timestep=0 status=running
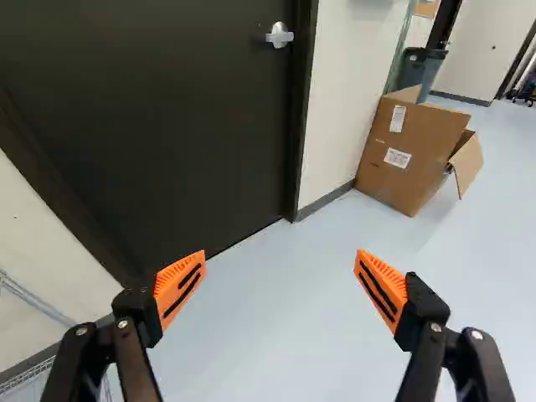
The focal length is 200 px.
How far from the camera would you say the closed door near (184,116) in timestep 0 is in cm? 66.9
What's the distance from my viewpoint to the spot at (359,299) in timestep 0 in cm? 88.8
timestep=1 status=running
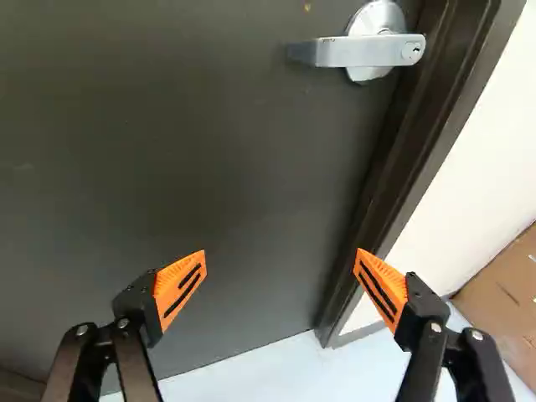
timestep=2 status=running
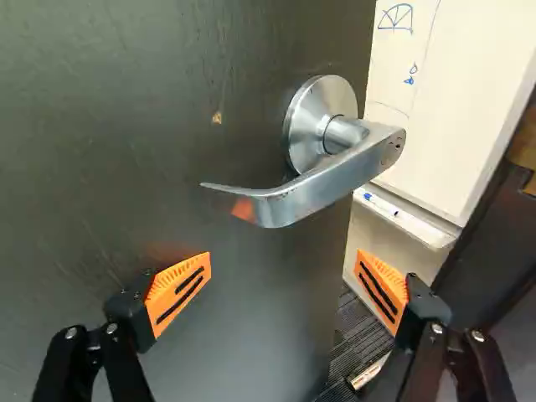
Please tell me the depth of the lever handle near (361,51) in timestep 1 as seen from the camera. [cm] 18.8
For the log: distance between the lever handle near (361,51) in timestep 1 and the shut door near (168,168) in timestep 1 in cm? 26.1
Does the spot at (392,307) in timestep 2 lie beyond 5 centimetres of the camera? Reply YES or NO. YES
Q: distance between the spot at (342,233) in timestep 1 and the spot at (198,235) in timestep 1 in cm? 33.2
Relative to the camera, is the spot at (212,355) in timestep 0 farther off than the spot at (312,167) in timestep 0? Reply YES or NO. NO
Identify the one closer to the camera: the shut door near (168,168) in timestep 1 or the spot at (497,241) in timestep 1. shut door near (168,168) in timestep 1
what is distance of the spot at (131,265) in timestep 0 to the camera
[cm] 76.4
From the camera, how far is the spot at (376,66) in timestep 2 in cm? 52.7
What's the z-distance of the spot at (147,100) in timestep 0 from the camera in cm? 58.8
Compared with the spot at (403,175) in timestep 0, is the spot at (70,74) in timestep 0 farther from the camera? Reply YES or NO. NO
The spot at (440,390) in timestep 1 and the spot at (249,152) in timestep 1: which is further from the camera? spot at (440,390) in timestep 1
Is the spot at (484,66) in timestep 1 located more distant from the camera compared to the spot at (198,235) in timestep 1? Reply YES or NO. NO
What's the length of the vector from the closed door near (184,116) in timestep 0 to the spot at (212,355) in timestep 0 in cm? 85.4
